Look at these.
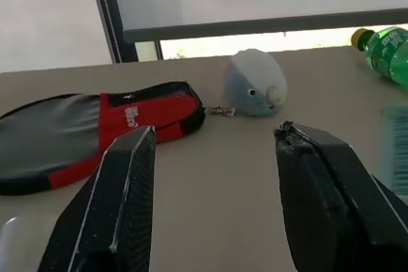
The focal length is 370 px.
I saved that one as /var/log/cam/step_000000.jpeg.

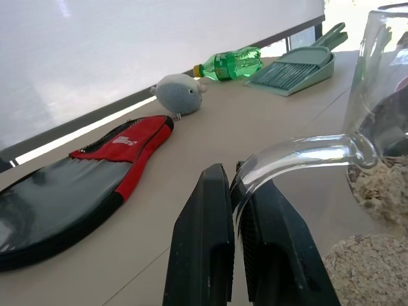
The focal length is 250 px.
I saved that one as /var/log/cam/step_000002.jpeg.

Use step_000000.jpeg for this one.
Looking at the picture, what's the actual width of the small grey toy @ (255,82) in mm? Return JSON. {"estimate_mm": 71}
